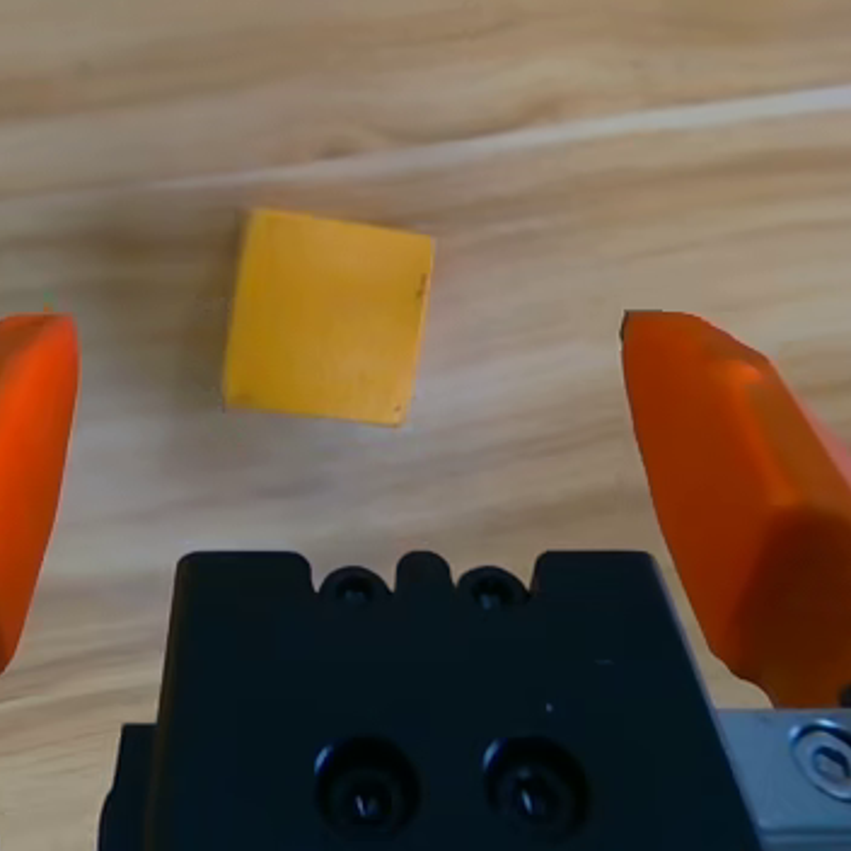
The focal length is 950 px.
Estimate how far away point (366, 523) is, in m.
0.238
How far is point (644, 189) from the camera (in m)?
0.236
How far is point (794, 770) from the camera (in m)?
0.072
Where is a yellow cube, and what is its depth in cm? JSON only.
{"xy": [332, 291], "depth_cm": 19.0}
